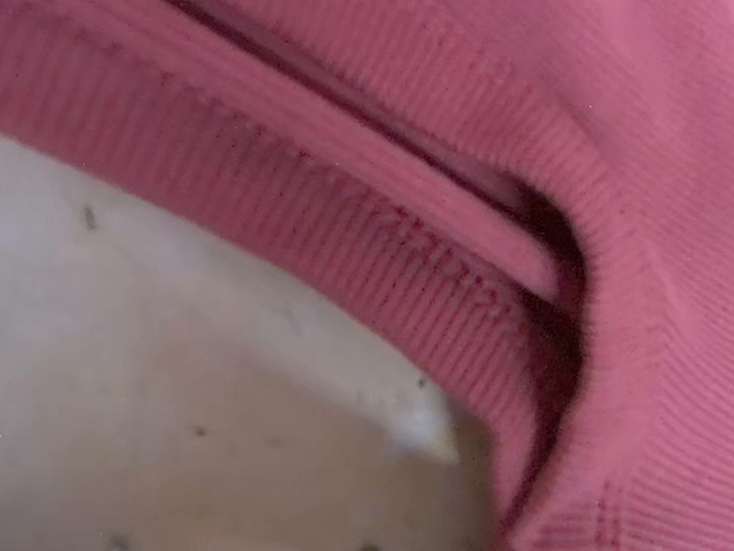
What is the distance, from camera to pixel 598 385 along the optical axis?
9.6 centimetres

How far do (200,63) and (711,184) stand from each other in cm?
8.3

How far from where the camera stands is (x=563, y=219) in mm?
98

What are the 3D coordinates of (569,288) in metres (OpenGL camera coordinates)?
(0.031, -0.002, -0.099)

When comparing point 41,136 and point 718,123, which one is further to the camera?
point 718,123

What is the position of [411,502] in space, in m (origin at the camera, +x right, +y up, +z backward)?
(0.008, -0.031, -0.100)

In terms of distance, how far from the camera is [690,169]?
0.106m

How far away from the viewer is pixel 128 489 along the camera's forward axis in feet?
0.294

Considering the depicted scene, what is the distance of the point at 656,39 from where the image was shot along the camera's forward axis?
100 mm

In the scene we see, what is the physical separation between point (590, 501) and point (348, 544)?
39mm

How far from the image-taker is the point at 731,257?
0.361 feet

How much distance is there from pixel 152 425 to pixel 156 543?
1.4 centimetres

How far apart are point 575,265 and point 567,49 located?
3.1 centimetres

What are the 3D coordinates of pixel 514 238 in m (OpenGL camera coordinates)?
(0.022, 0.005, -0.096)

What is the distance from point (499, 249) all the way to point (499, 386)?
0.019 metres

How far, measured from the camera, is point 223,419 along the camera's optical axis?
93 millimetres

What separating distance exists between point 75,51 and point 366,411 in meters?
0.056

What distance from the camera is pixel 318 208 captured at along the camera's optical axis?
0.303 feet

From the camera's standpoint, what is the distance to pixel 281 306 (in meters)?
0.094
